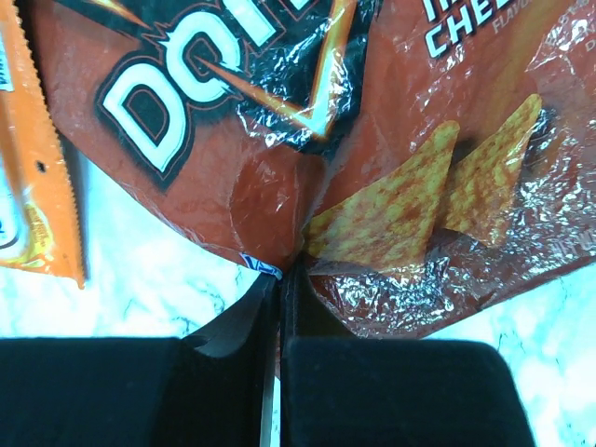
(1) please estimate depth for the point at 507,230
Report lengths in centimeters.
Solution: From the viewpoint of this photo, the point at 507,230 is 14.3 centimeters away.
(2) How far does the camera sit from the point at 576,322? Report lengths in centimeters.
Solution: The distance from the camera to the point at 576,322 is 16.4 centimeters.
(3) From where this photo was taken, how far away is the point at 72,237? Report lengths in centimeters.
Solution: The range from the camera to the point at 72,237 is 16.9 centimeters.
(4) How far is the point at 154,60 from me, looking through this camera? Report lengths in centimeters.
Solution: The range from the camera to the point at 154,60 is 10.5 centimeters.
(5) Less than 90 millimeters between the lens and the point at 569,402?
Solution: no
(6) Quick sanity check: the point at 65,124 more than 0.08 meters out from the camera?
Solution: yes
